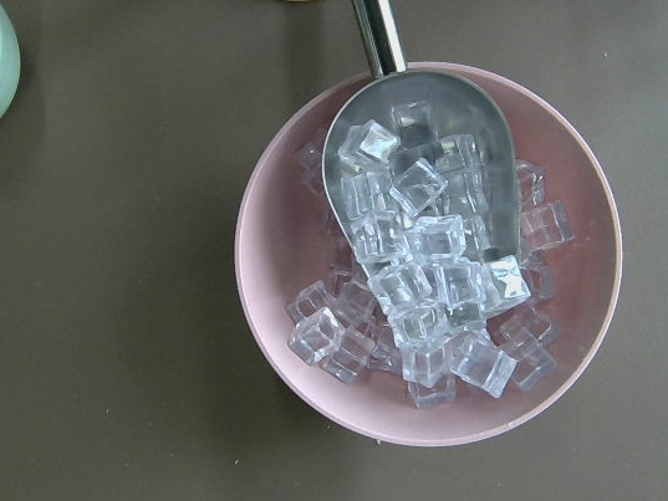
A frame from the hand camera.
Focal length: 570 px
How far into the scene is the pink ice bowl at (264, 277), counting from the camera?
It's 329 mm away.
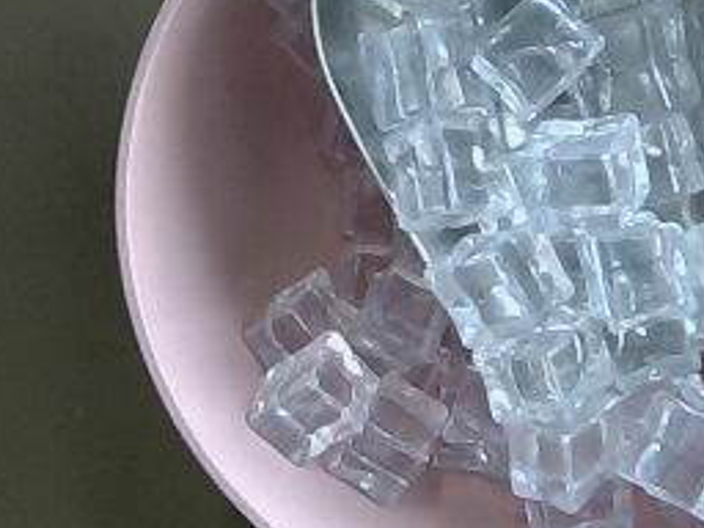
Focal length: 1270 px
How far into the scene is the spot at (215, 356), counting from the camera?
It's 320 mm away.
